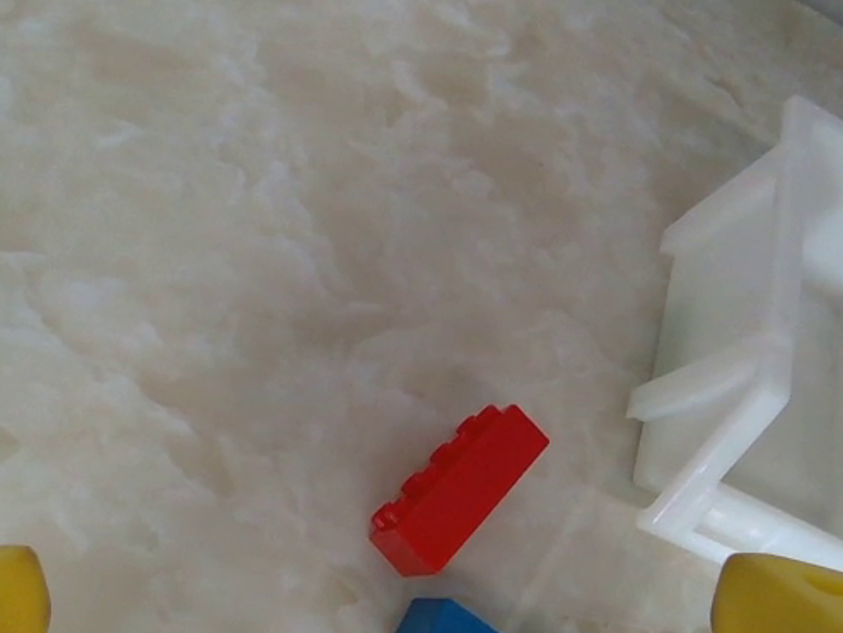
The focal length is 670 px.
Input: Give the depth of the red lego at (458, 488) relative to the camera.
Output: Approximately 22.0 cm.
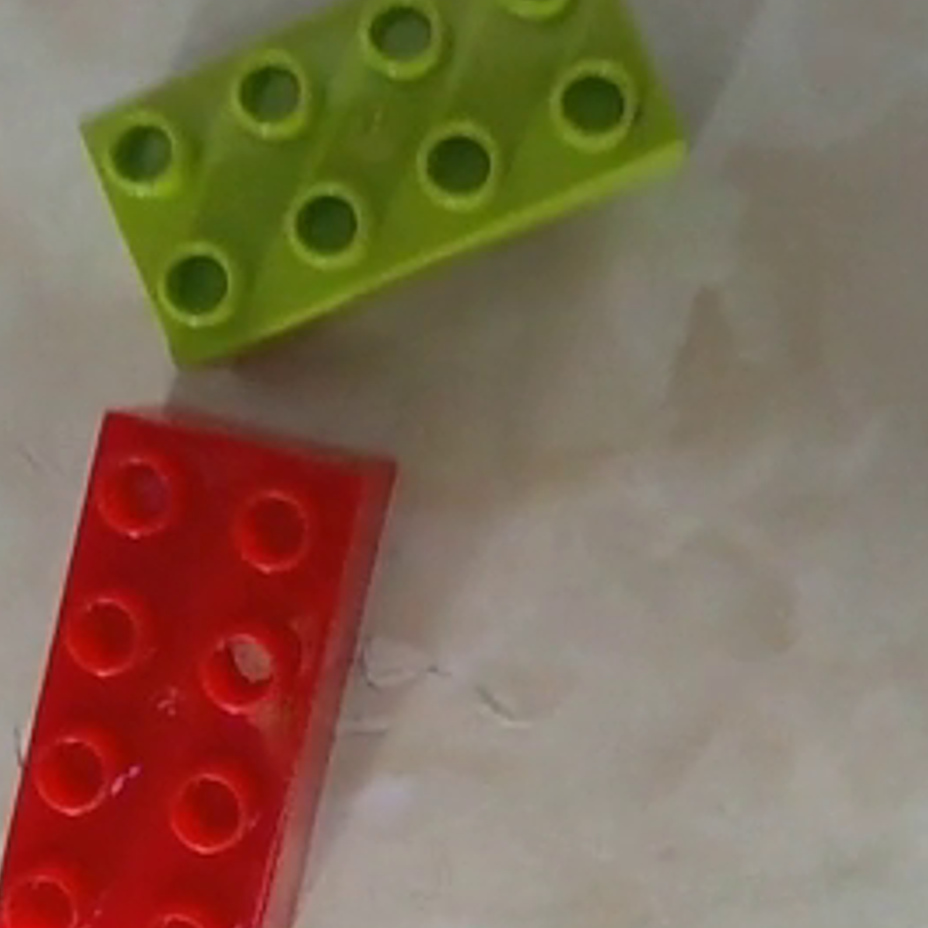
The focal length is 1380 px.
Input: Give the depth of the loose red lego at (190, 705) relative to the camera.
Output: Approximately 15.7 cm.
